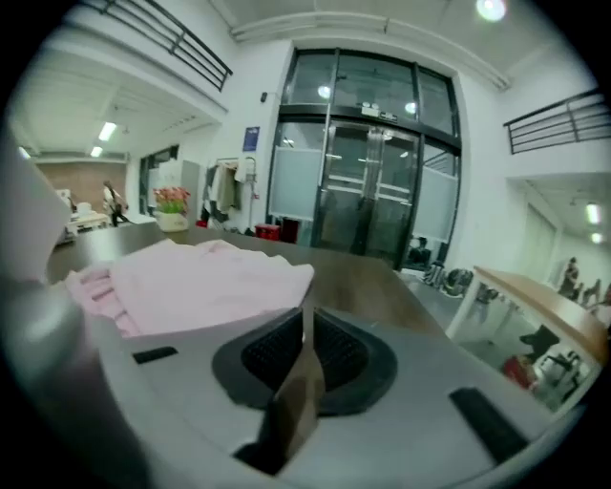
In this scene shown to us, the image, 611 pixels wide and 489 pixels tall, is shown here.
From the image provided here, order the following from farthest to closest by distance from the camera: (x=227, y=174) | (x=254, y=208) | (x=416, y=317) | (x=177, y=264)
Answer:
(x=254, y=208) → (x=227, y=174) → (x=177, y=264) → (x=416, y=317)

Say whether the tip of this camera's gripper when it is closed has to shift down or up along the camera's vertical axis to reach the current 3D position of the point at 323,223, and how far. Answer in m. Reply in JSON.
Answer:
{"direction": "up", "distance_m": 0.316}

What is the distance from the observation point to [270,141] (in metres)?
2.205

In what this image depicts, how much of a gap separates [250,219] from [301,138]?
167.1 centimetres

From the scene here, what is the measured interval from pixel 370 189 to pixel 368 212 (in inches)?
15.09

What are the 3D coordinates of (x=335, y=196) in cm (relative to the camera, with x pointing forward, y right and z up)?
(233.4, 47.1, 71.9)

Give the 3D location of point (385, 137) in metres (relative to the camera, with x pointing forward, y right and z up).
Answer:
(1.939, 1.302, 1.711)

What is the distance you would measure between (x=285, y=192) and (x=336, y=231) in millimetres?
1151

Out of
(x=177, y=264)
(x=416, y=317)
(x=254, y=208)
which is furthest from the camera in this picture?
(x=254, y=208)

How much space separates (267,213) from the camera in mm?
2664

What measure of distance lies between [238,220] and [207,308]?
8.427ft

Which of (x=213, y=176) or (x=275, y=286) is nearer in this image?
(x=275, y=286)

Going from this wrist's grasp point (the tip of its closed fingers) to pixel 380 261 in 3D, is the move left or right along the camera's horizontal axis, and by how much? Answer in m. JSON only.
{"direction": "right", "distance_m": 0.272}

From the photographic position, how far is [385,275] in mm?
371

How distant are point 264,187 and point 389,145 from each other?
227.3 centimetres

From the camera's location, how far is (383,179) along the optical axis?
6.941ft

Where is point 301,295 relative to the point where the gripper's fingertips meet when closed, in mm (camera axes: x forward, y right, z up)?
(121, -3, -40)

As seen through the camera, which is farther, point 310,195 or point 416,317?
point 310,195

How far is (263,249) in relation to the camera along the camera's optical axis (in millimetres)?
458

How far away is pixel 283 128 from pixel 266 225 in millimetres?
1867

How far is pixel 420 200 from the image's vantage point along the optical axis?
2.076 meters

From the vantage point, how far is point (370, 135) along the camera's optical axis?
6.506 ft

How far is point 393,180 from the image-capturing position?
208.4cm

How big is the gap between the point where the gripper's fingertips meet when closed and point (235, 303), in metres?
0.130

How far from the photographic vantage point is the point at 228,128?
6.894 feet

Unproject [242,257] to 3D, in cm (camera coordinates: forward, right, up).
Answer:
(34.3, -16.5, -4.6)
